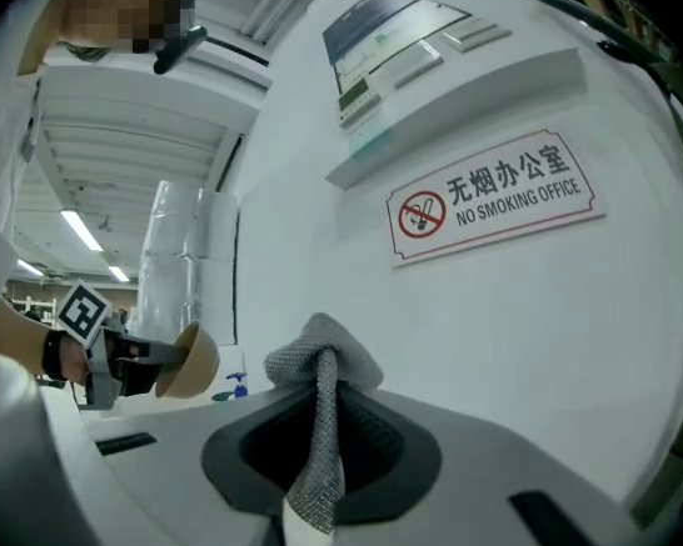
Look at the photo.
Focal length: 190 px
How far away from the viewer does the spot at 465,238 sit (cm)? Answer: 19.9
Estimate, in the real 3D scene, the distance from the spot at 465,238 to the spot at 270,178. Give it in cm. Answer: 66.6
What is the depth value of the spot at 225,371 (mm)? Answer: 538
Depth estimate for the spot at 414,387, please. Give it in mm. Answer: 207
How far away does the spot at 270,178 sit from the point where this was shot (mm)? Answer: 629
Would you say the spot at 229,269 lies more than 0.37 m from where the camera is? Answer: Yes
